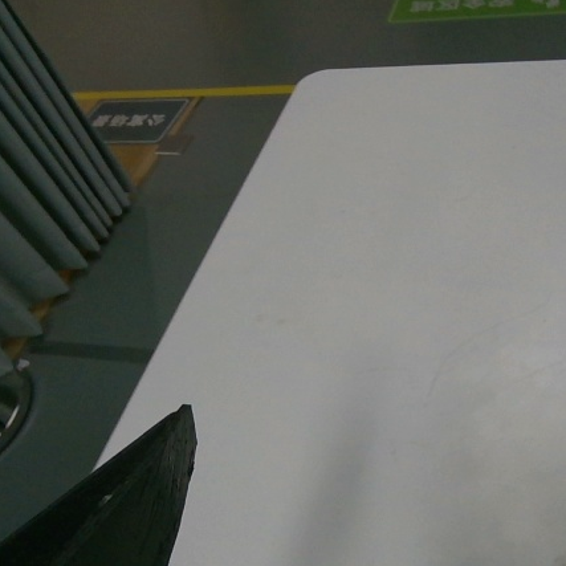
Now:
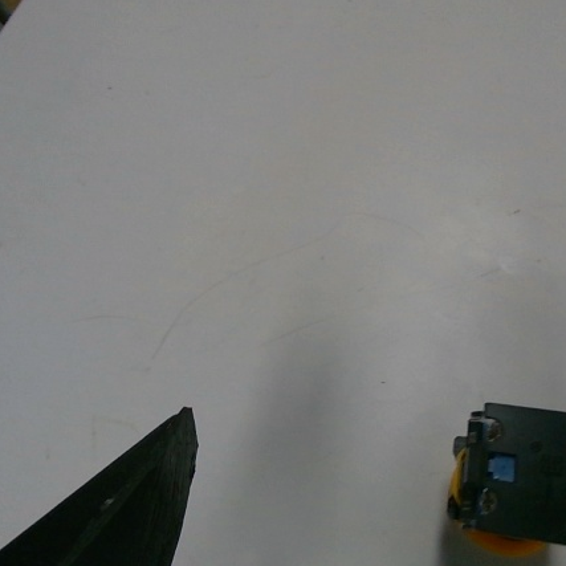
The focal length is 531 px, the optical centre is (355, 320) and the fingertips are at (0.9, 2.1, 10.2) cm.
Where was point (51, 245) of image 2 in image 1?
[323, 320]
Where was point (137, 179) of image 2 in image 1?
[381, 272]
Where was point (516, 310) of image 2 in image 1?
out of view
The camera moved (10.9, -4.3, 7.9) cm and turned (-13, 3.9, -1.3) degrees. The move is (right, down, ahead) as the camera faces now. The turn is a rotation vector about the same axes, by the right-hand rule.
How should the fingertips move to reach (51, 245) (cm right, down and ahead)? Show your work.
In image 1: (323, 320)
Lens distortion: small
With the camera's turn undone = (323, 320) rotated by (13, -3.9, 1.3) degrees = (286, 196)
Shift in x = 286 - 51 = 235 px
Pixels from centre = 286 - 355 = -69 px
Depth = (focal length * move right - pixels from centre * move ahead) / shift = (531 * 10.9 - (-69) * 7.9) / 235 = (5787.9 - (-545.1)) / 235 = 6333 / 235 = 26.9 cm
Right of the camera ~ -15.5 cm
Down from the camera ~ -3.9 cm
From the fingertips = (right, down, depth) - fingertips = (-15.5, -3.9, 26.9) - (0.9, 2.1, 10.2) = (-16.4, -6.0, 16.7) cm
Between the fingers? no
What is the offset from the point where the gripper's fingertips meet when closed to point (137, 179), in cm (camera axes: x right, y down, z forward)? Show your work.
In image 1: (381, 272)
Lens distortion: small
With the camera's turn undone = (381, 272) rotated by (13, -3.9, 1.3) degrees = (348, 146)
Shift in x = 348 - 137 = 211 px
Pixels from centre = 348 - 355 = -7 px
Depth = (focal length * move right - pixels from centre * move ahead) / shift = (531 * 10.9 - (-7) * 7.9) / 211 = (5787.9 - (-55.3)) / 211 = 5843.2 / 211 = 27.7 cm
Right of the camera = (x - centre x) * depth / focal length = (137 - 355) * 27.7 / 531 = -11.4 cm
Down from the camera = (y - centre y) * depth / focal length = (179 - 320) * 27.7 / 531 = -7.4 cm
From the fingertips = (right, down, depth) - fingertips = (-11.4, -7.4, 27.7) - (0.9, 2.1, 10.2) = (-12.3, -9.5, 17.5) cm
Between the fingers? no
